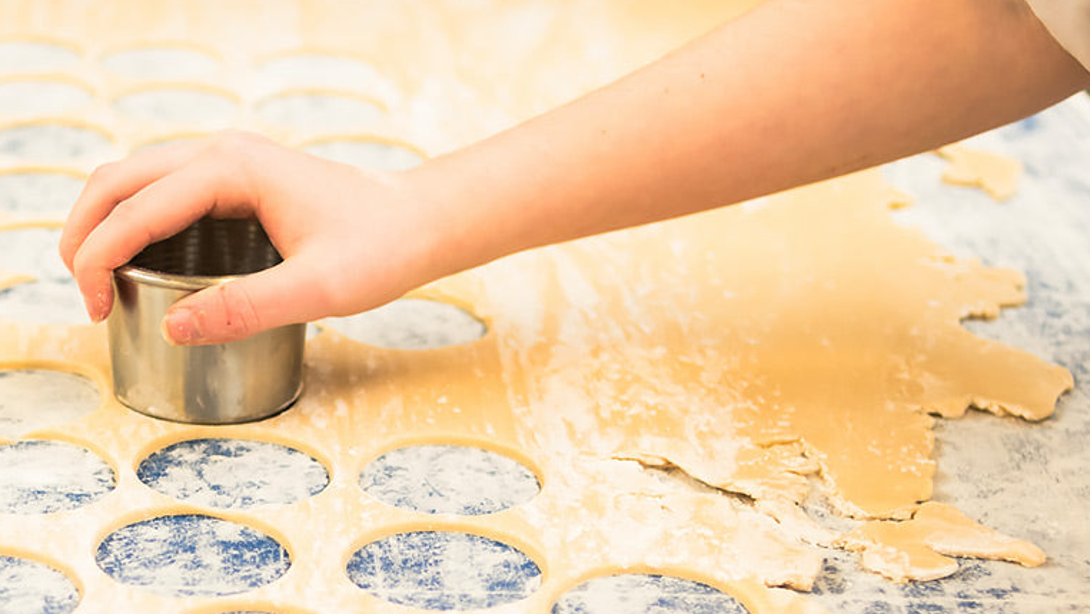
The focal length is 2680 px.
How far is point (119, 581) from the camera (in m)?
0.878
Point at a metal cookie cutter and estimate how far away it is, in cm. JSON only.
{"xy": [209, 362], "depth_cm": 95.1}
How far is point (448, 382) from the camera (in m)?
1.010
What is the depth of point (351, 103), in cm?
123.2
